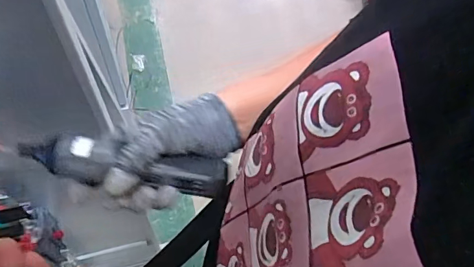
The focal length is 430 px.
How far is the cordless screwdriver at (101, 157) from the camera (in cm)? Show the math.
Edges: (18, 147), (224, 183)
Real span parallel to the image plane: about 18.1 cm
Span in pixels = sqrt((224 - 18)^2 + (183 - 147)^2) = 209 px
Distance = focal length * real span / span in pixels = 430 * 18.1 / 209 = 37.2 cm
